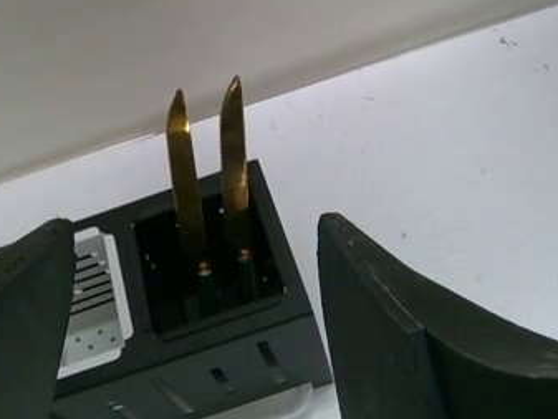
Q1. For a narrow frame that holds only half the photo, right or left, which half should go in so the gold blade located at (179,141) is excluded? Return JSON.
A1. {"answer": "right"}

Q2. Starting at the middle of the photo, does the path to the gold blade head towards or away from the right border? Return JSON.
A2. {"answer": "away from"}

